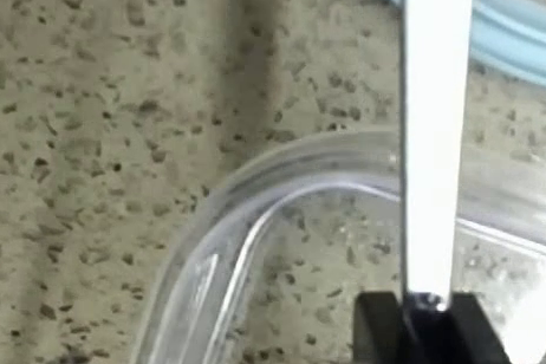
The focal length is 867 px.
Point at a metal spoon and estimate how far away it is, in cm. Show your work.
Location: (440, 85)
Opposite edges: (400, 76), (467, 77)
Size in the image = √((467 - 400)² + (77 - 76)²) = 67 px
Physical size ≈ 1.1 cm
Depth = focal length · physical size / size in the image = 867 · 1.1 / 67 = 14.2 cm
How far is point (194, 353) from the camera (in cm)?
23.8
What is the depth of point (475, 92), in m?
0.22
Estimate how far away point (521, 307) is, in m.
0.23
